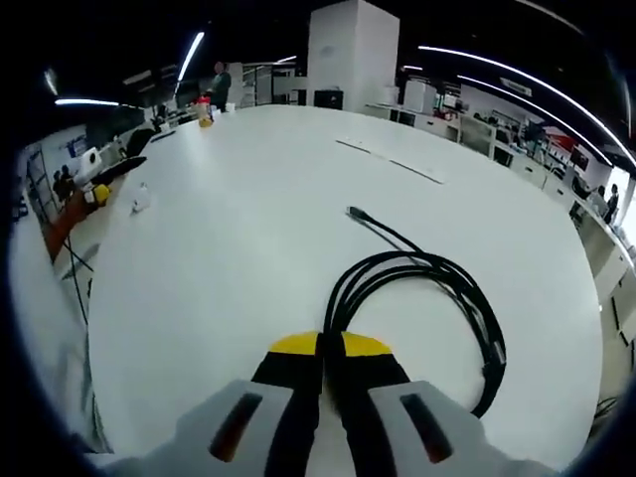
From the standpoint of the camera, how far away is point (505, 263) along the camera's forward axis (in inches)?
7.82

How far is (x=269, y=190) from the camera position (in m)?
0.29

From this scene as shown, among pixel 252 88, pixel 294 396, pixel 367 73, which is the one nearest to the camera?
pixel 294 396

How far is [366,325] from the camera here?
5.79 inches

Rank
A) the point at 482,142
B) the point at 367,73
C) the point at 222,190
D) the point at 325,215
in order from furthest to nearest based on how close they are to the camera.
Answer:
the point at 367,73 > the point at 482,142 > the point at 222,190 > the point at 325,215

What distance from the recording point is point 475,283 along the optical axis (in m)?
0.15

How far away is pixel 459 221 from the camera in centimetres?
26.1

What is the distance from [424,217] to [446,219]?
1.45 inches

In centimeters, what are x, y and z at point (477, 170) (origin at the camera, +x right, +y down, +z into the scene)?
(43.5, -21.1, 47.8)

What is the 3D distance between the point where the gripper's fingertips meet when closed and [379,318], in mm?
36

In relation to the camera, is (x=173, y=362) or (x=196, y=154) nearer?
(x=173, y=362)

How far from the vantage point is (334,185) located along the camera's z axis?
1.022 ft

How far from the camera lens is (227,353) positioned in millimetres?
122

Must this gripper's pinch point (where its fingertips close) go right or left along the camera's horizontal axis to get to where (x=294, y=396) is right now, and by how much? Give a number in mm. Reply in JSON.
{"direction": "left", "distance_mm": 24}

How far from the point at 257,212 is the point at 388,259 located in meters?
0.17

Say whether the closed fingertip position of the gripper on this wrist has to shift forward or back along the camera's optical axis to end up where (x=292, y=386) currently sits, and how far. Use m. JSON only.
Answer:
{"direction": "back", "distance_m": 0.063}

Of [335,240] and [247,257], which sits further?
[335,240]

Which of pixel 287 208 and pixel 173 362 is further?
pixel 287 208

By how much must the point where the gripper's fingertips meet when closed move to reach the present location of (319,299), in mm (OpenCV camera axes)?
(-19, -9, 36)

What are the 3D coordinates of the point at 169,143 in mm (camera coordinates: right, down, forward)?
(-722, -445, 659)

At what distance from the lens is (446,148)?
2.031ft

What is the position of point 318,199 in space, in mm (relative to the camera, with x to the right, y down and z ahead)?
(-15, -58, 277)

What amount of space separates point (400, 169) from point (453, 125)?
209.6 cm

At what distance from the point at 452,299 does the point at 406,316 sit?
0.170 feet

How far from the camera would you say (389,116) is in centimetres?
302.2

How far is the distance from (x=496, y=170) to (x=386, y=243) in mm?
676

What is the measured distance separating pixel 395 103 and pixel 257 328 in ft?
10.07
